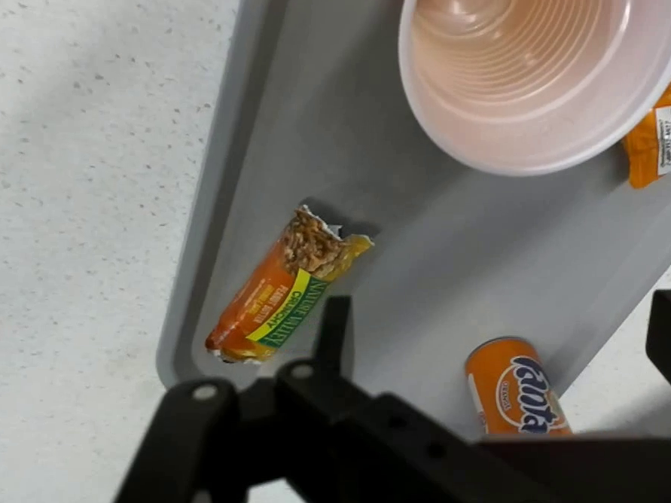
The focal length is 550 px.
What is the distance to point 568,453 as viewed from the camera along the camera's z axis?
3.43 inches

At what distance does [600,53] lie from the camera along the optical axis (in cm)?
20.1

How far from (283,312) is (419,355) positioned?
0.405 feet

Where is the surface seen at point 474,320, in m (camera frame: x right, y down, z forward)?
(0.102, 0.051, 0.394)

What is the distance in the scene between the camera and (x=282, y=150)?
31.2 cm

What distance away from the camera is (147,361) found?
0.408 m

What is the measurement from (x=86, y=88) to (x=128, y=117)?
0.023 metres

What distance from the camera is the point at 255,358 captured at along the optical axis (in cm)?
37.5

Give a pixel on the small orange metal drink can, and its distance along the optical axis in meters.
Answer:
[514,386], 0.362 meters

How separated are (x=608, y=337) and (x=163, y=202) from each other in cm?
32.2

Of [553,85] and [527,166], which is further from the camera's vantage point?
[553,85]

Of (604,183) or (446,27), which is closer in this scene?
(446,27)

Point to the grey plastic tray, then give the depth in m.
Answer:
(498,251), 0.358 m

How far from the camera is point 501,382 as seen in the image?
0.369 m

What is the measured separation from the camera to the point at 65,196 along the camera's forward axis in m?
0.329

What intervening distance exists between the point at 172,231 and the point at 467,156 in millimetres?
214

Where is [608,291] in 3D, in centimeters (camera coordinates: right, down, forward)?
(19.7, 2.9, 37.8)

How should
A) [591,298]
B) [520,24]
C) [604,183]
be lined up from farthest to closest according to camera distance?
1. [591,298]
2. [604,183]
3. [520,24]

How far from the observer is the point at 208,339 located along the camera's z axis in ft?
1.222
